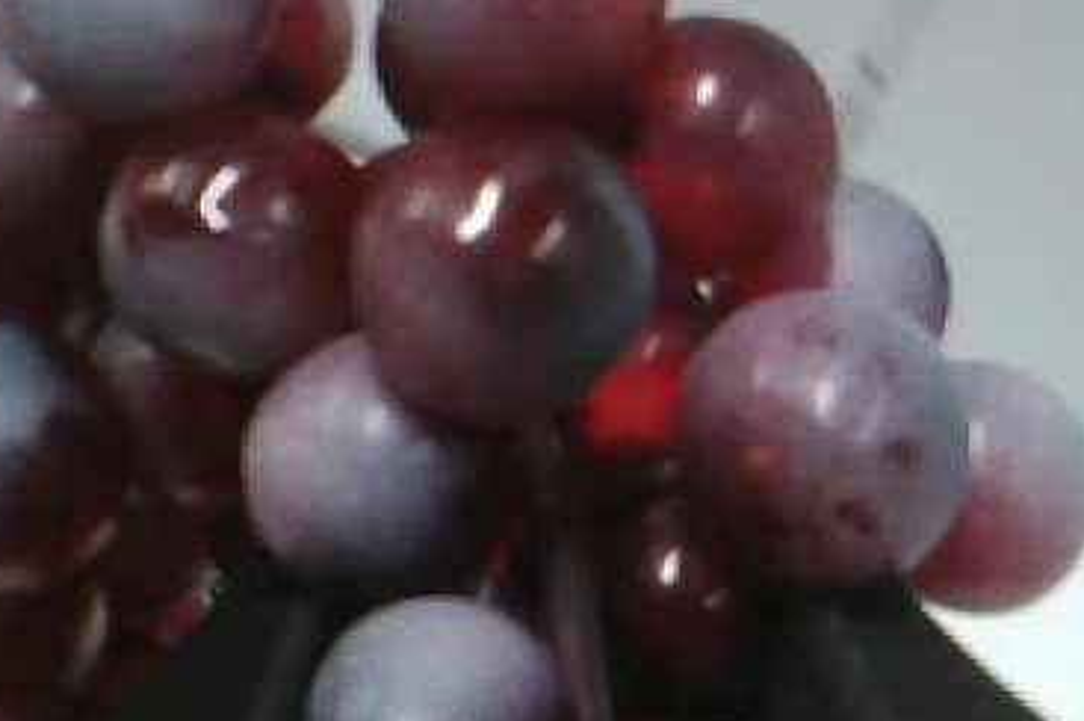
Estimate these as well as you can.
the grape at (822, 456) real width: 19 millimetres
